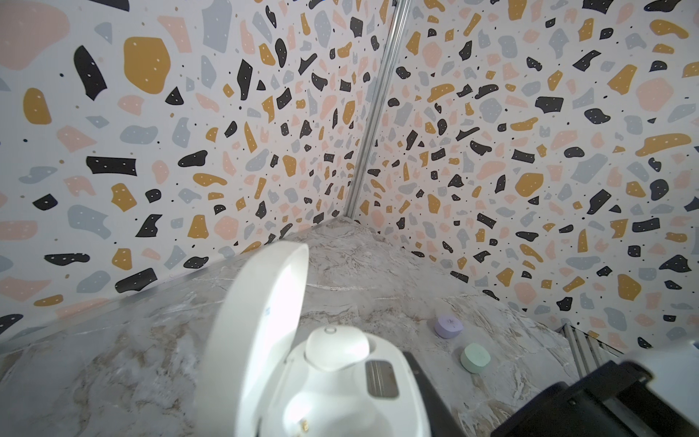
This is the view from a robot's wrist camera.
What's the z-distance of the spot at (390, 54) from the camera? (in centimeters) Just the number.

73.6

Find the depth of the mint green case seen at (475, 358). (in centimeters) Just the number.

45.3

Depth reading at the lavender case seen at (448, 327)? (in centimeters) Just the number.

50.4

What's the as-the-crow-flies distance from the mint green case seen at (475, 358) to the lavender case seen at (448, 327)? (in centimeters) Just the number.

6.8

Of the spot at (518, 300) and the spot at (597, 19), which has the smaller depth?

spot at (597, 19)

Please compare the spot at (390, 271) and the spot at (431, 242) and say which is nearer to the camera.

spot at (390, 271)

